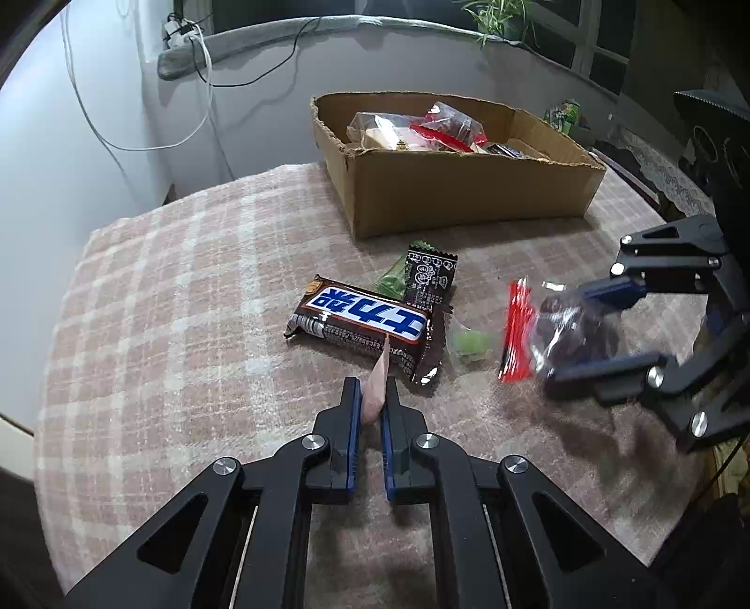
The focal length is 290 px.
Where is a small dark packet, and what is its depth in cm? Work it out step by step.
Position in the image: (355, 318)
Opposite edges: (301, 299), (443, 349)
Apparent span = √((443 − 301)² + (349 − 299)²) = 151 px
Physical span ≈ 7.0 cm
Distance from the camera = focal length × physical span / apparent span = 290 × 7.0 / 151 = 13.4 cm
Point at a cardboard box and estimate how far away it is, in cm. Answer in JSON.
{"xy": [389, 191], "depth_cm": 15.8}
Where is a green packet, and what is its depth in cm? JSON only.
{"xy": [392, 284], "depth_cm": 15.8}
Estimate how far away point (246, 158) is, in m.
0.562
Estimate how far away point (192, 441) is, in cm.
10.6
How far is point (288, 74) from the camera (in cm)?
43.9
